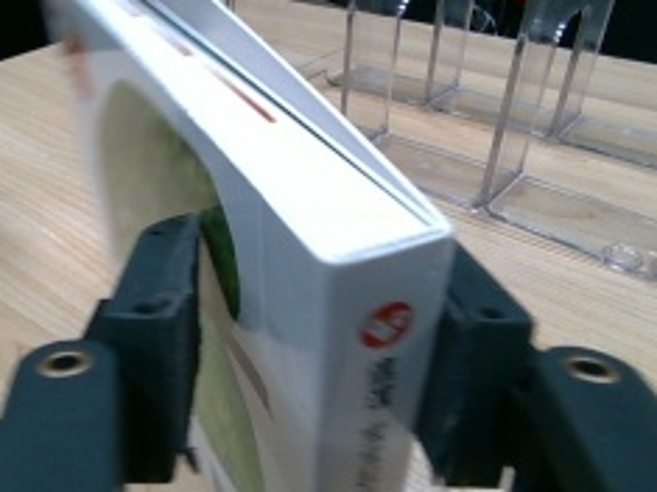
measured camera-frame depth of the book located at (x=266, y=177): 80 mm.
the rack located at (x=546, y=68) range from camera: 292 mm.
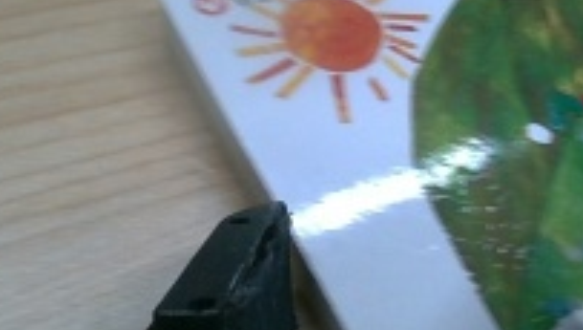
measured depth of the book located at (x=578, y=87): 130 mm.
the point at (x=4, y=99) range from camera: 129 mm.
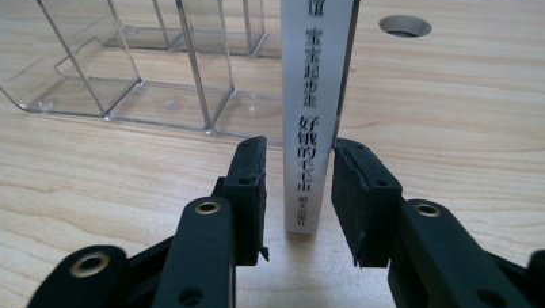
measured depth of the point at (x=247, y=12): 236 mm.
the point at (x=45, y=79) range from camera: 238 mm.
